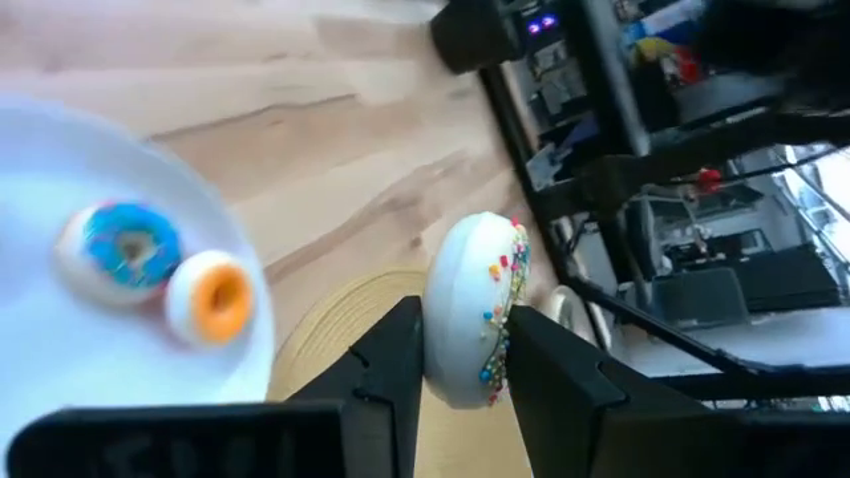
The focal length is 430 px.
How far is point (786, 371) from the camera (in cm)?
62.4
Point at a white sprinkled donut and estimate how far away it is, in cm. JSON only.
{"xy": [474, 312], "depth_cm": 9.2}
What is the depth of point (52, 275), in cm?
18.3
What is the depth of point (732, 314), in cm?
335.3
